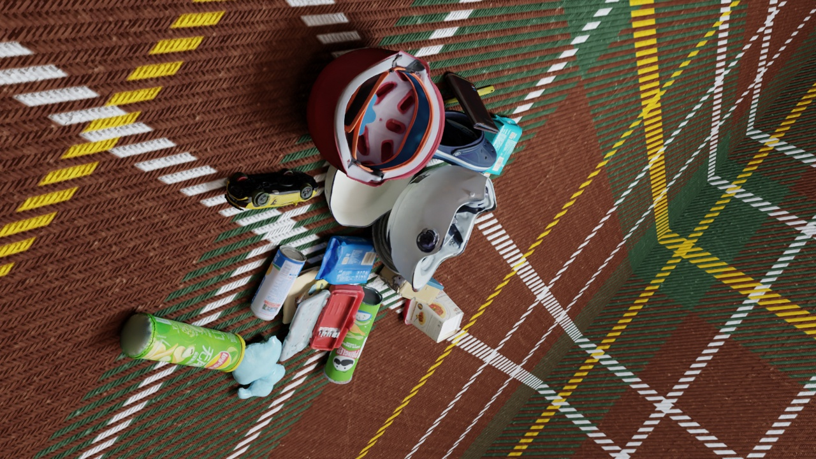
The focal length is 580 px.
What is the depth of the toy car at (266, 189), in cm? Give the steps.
Opposite edges: (224, 194), (319, 186)
Actual size across the view ≈ 15.0 cm
Size in pixels = √((319 − 224)² + (194 − 186)²) = 95 px
Distance = focal length × actual size / size in pixels = 580 × 15.0 / 95 = 91.6 cm
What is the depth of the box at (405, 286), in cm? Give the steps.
Opposite edges: (379, 275), (442, 291)
Actual size across the view ≈ 15.2 cm
Size in pixels = √((442 − 379)² + (291 − 275)²) = 65 px
Distance = focal length × actual size / size in pixels = 580 × 15.2 / 65 = 135.6 cm
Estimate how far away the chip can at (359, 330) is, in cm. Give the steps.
Opposite edges: (371, 287), (333, 383)
Actual size across the view ≈ 23.4 cm
Size in pixels = √((371 − 333)² + (383 − 287)²) = 103 px
Distance = focal length × actual size / size in pixels = 580 × 23.4 / 103 = 131.8 cm
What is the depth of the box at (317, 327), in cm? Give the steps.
Opposite edges: (280, 360), (362, 287)
Actual size across the view ≈ 22.7 cm
Size in pixels = √((362 − 280)² + (360 − 287)²) = 110 px
Distance = focal length × actual size / size in pixels = 580 × 22.7 / 110 = 119.7 cm
